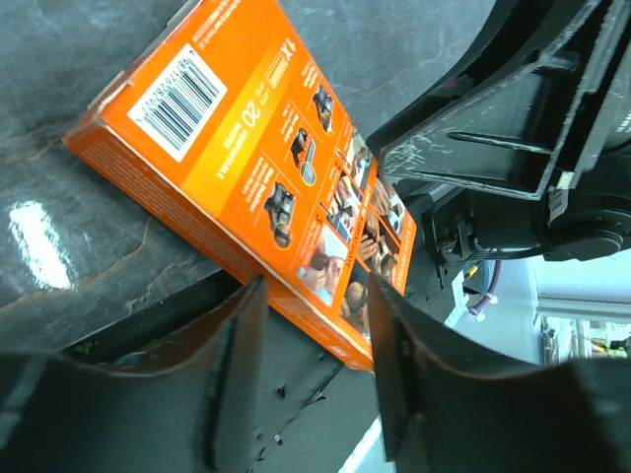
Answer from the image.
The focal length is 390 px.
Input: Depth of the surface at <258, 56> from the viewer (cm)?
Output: About 14.4 cm from the camera.
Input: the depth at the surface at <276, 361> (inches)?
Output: It's 7.3 in away.
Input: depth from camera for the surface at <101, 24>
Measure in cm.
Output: Its depth is about 12.7 cm.
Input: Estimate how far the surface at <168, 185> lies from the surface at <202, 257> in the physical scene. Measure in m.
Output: Looks like 0.051 m.
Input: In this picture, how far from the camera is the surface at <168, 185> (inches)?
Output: The depth is 4.3 in.
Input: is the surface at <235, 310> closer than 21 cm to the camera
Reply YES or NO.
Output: YES
